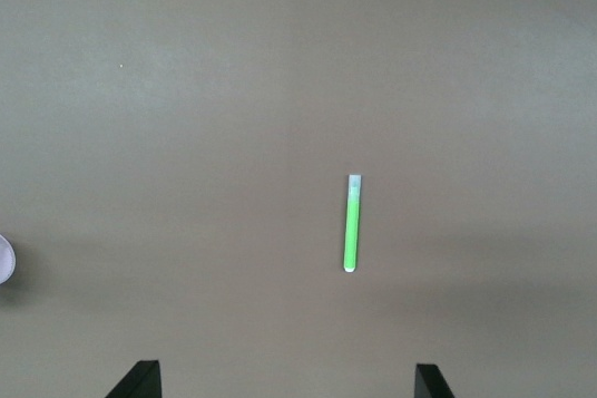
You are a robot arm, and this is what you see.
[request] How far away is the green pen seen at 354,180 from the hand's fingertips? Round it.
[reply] 0.43 meters.
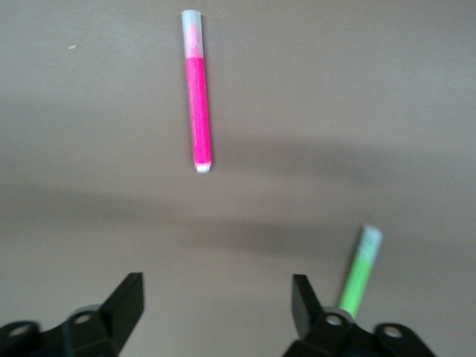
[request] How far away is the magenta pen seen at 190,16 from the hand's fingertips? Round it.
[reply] 0.21 meters.
